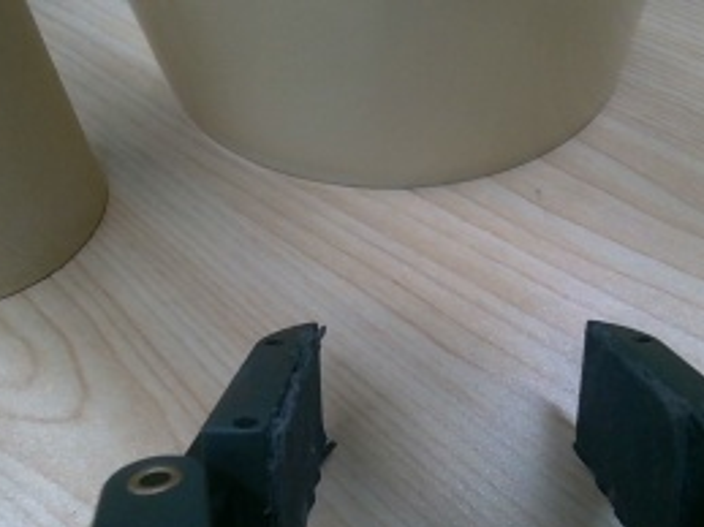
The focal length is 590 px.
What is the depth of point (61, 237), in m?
0.127
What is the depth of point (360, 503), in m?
0.104
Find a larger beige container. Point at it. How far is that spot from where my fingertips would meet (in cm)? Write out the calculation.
Where the fingertips would meet: pixel (448, 360), depth ≈ 11.2 cm
Larger beige container: pixel (357, 91), depth ≈ 12.2 cm
Ahead = object depth - fingertip depth = 12.2 - 11.2 = 1.0 cm
Right of the fingertips ≈ -1.8 cm
Down from the fingertips ≈ -5.5 cm
Total distance = √(ahead² + right² + down²) = √(1.0² + (-1.8)² + (-5.5)²) = 5.9 cm
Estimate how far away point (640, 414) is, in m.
0.075
